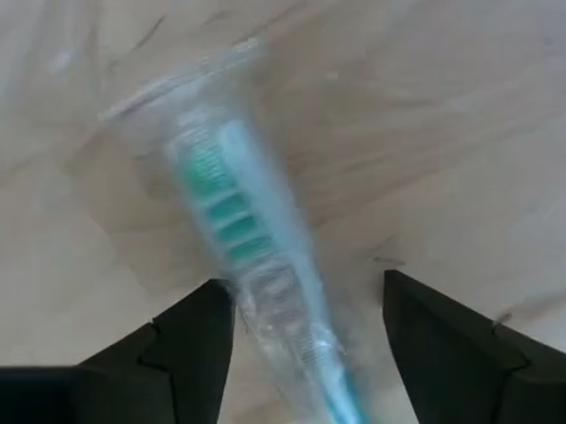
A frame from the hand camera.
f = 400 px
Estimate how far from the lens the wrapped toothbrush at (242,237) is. 10.5 centimeters
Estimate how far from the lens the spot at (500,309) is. 12.3 centimeters
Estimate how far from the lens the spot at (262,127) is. 10.1 centimeters
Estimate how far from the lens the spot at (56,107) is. 9.9 centimeters
